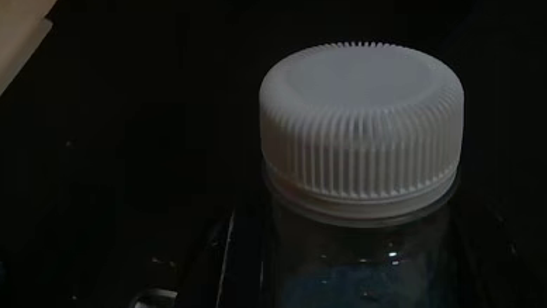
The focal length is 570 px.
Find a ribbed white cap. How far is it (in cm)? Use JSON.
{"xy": [364, 127], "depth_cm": 6.8}
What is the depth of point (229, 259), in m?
0.08
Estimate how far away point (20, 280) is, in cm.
52.5
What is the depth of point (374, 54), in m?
0.08
